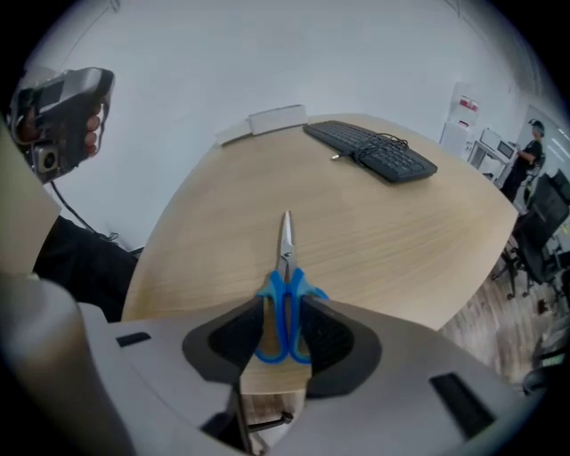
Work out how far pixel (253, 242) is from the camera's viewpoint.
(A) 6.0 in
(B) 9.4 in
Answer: A
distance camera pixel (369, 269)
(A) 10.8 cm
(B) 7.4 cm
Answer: A
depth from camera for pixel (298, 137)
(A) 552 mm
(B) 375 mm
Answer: B
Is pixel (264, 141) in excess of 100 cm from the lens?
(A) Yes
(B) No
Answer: B
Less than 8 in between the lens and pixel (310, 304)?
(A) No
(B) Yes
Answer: B
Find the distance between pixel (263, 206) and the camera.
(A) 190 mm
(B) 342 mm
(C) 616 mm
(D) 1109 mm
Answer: A
